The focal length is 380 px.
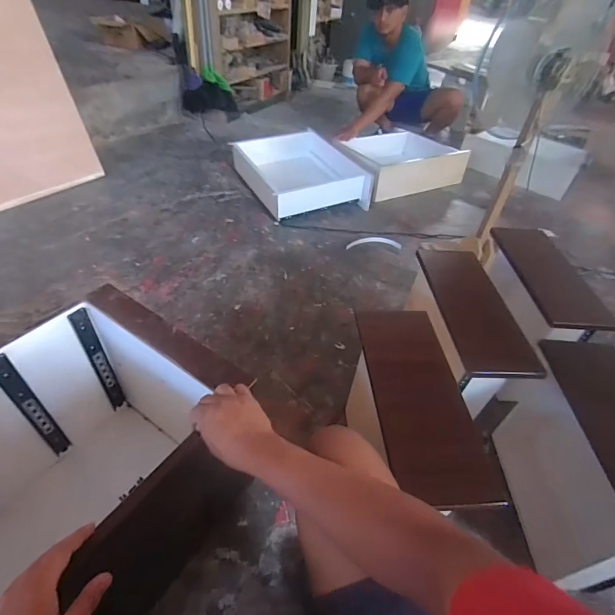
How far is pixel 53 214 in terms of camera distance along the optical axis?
1796 mm

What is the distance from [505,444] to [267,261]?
3.610 feet

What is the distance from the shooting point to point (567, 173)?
7.692 feet

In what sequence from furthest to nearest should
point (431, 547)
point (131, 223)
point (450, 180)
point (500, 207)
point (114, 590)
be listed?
1. point (450, 180)
2. point (131, 223)
3. point (500, 207)
4. point (114, 590)
5. point (431, 547)

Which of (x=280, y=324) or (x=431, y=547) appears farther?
(x=280, y=324)

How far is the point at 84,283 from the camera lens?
1473mm

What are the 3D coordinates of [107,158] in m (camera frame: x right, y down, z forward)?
(-1.299, -0.965, 2.445)

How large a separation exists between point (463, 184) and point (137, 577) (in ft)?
8.638

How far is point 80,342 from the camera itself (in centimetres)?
82.1

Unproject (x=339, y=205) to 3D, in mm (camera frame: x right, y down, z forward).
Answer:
(170, -547, 2012)

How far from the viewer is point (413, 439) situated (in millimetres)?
683

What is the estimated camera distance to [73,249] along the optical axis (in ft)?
5.228

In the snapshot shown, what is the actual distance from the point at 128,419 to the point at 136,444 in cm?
7.5

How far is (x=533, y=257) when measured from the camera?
40.81 inches

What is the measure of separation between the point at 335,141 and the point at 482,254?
4.229 feet

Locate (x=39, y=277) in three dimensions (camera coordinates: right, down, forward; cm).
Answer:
(-104.8, -11.8, 147.3)

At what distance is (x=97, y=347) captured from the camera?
0.858m

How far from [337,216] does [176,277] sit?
922 mm

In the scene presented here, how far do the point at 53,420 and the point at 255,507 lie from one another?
50.4 cm

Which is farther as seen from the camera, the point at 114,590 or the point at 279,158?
the point at 279,158

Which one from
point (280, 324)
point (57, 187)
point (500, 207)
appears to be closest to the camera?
point (280, 324)

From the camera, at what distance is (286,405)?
44.37 inches

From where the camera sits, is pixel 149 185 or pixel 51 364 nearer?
pixel 51 364
